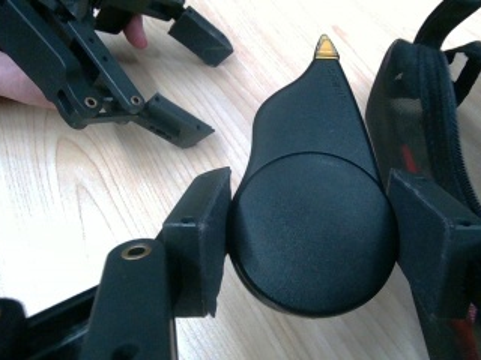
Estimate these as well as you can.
1. Looking at the black teardrop-shaped correction-tape dispenser, how wide is it? [cm]
~3.8 centimeters
2. How long is it, the black teardrop-shaped correction-tape dispenser? [cm]
~6.0 centimeters
3. Camera-to-black teardrop-shaped correction-tape dispenser range? [cm]
~7.7 centimeters
